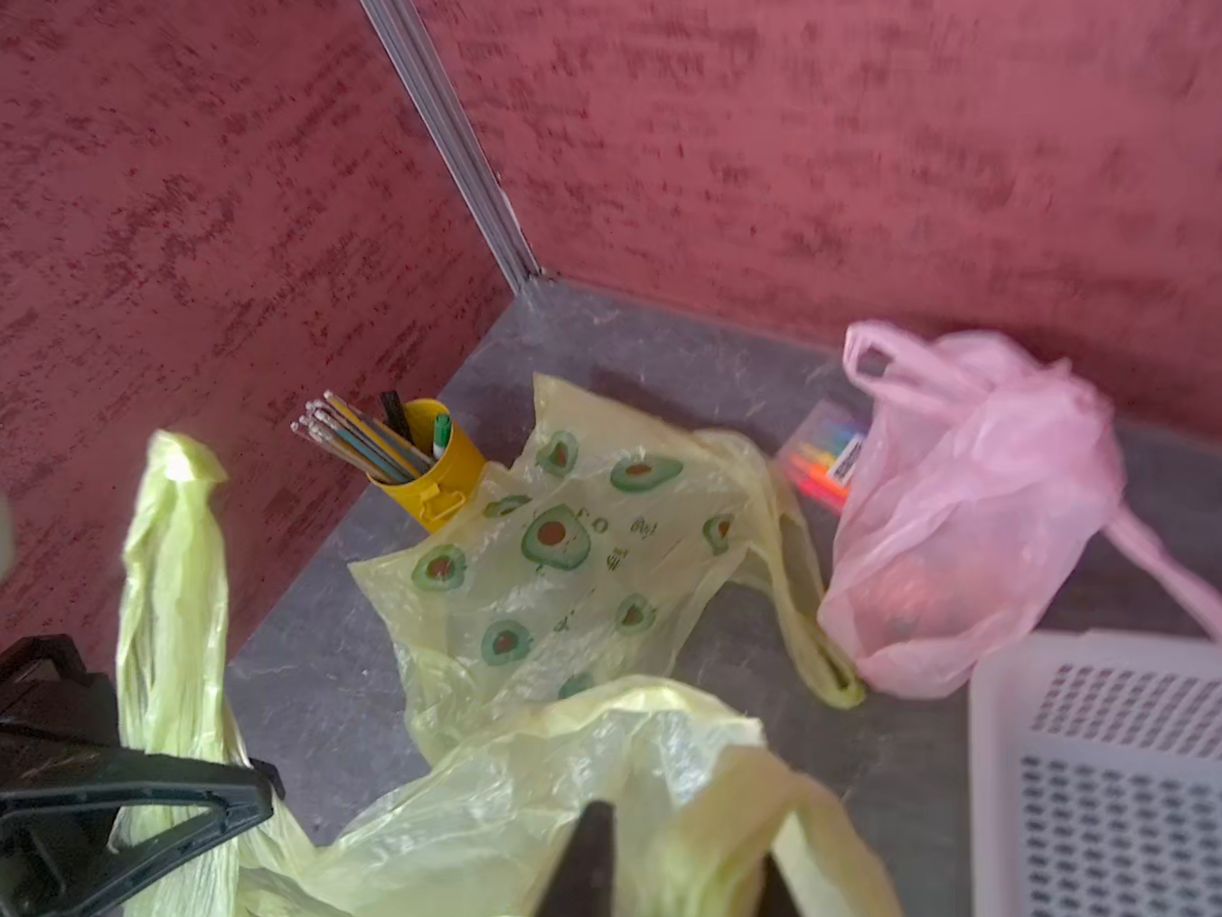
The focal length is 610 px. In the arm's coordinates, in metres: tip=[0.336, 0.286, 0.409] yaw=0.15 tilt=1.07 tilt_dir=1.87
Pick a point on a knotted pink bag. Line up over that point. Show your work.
Knotted pink bag: at (970, 524)
Going straight down, the gripper lands at: (658, 840)
Offset right in the image ≈ 0.129 m
Offset up in the image ≈ 0.184 m
Image right, in the arm's axes = (cos(yaw), sin(yaw)) = (cos(0.15), sin(0.15)) = (0.989, 0.149)
Image up, in the arm's axes = (-sin(yaw), cos(yaw)) = (-0.149, 0.989)
Move = offset right · image right + offset up · image up = 0.129 · (0.989, 0.149) + 0.184 · (-0.149, 0.989) = (0.100, 0.201) m
New position = tip + move = (0.336, 0.286) + (0.100, 0.201) = (0.436, 0.487) m
Length of the move = √(0.100² + 0.201²) = 0.225 m
Lined up to begin with (within 0.02 m)? 0.225 ≥ 0.02, so no
